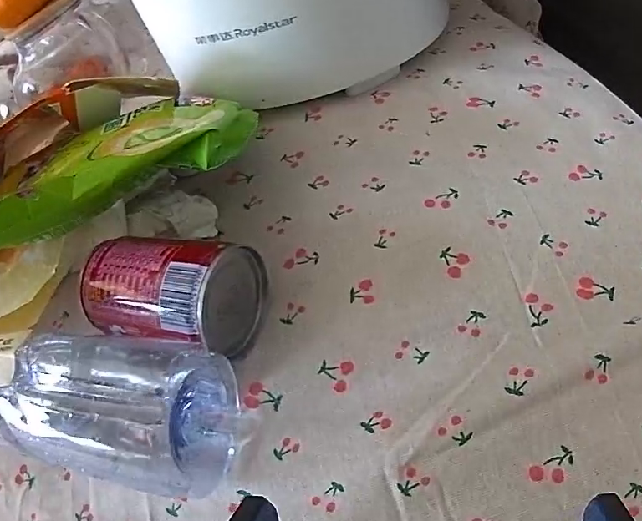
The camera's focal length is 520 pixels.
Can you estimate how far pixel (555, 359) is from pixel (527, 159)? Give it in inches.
5 in
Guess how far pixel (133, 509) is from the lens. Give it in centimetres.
20 cm
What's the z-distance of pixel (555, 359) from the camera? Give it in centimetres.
18 cm
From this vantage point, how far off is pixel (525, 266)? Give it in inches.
9 in
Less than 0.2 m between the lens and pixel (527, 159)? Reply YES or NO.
NO
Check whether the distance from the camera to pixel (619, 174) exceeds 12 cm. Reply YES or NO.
YES
